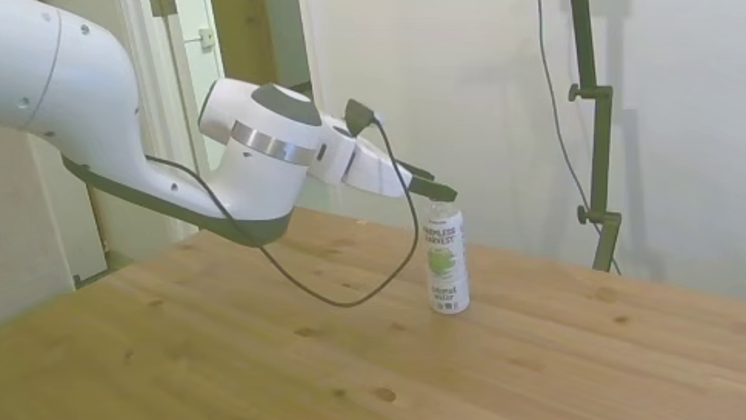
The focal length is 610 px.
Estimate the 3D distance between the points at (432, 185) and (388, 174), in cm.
10.4
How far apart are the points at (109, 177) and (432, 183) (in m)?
0.42
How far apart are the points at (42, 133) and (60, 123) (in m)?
0.02
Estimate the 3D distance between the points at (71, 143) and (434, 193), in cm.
46.3
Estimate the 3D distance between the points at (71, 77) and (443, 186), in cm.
49.5
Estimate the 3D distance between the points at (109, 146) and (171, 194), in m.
0.09
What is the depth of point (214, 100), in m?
0.71
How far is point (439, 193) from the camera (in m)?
0.82
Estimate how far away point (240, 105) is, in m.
0.68
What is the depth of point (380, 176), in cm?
73.0
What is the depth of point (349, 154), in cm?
72.9
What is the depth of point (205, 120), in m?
0.72
